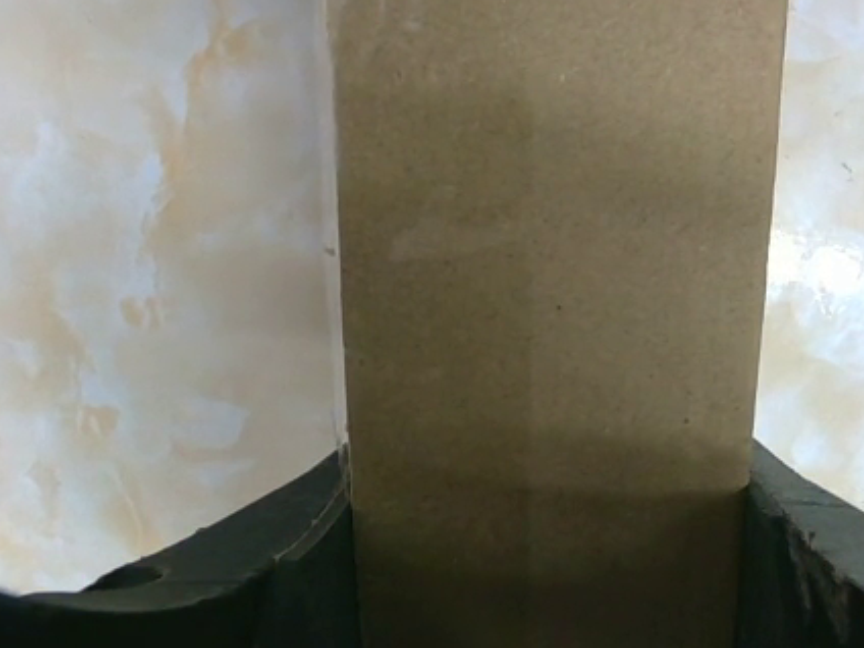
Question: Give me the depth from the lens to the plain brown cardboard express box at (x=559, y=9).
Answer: 8.5 cm

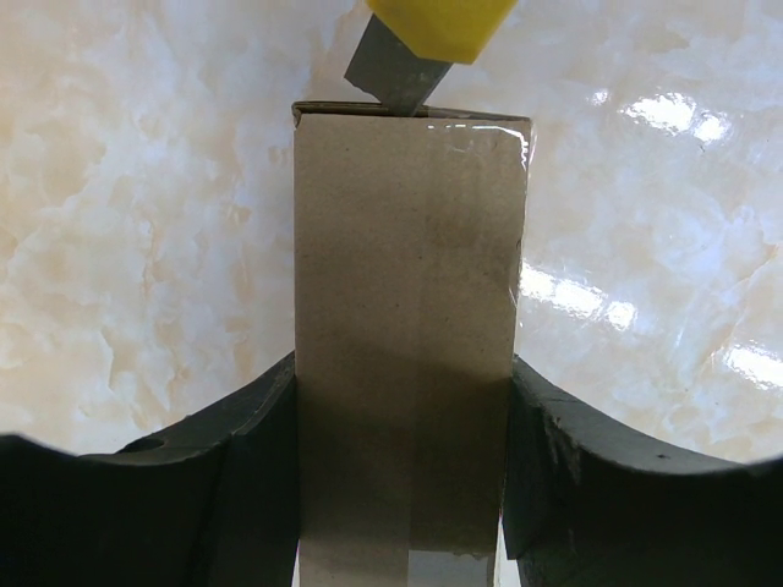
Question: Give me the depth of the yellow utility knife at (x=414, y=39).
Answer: 7.8 cm

